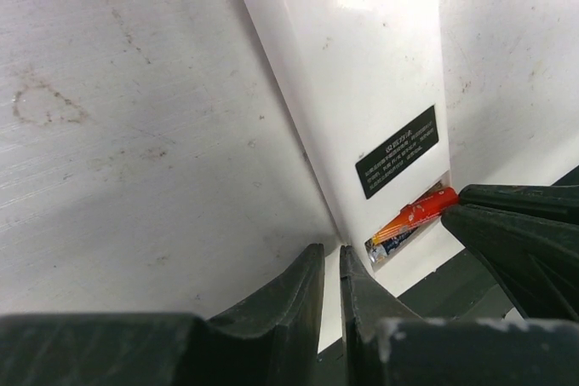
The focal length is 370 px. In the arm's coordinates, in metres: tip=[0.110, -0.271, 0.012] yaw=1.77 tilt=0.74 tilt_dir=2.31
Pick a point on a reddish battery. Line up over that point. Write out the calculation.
Reddish battery: at (424, 210)
Spot straight below the gripper: (323, 244)
Offset right in the picture ~ 0.037 m
Offset up in the picture ~ 0.013 m
Picture right, in the arm's axes = (cos(yaw), sin(yaw)) = (cos(1.77), sin(1.77)) = (-0.198, 0.980)
Picture up, in the arm's axes = (-sin(yaw), cos(yaw)) = (-0.980, -0.198)
Move = offset right * picture right + offset up * picture up = 0.037 * (-0.198, 0.980) + 0.013 * (-0.980, -0.198) = (-0.020, 0.034) m
New position = tip + move = (0.110, -0.271) + (-0.020, 0.034) = (0.090, -0.237) m
Distance to move = sqrt((-0.020)**2 + 0.034**2) = 0.039 m
Lined up before moving (within 0.02 m)? 0.039 >= 0.02, so no
